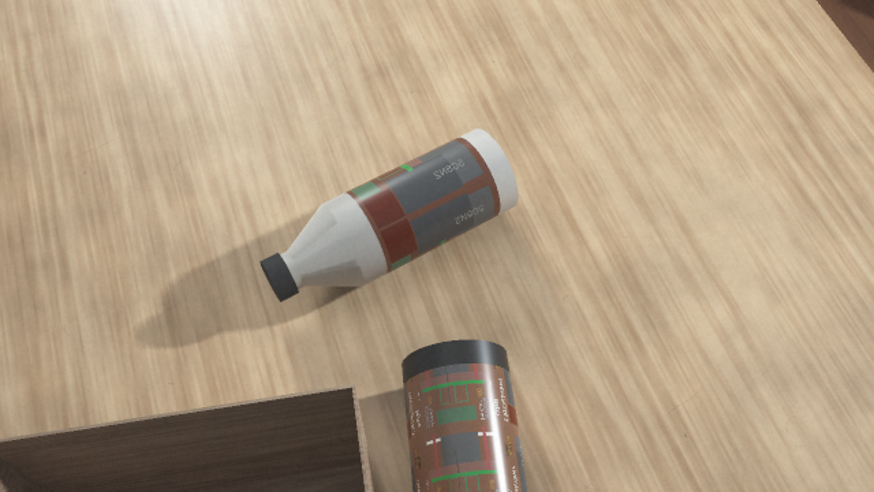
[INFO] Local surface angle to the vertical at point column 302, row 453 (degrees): 0
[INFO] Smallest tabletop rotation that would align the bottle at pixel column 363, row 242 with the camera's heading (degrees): 57
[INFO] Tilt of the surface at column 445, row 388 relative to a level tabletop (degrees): 16
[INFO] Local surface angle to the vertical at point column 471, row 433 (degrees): 86
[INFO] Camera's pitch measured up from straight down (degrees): 29
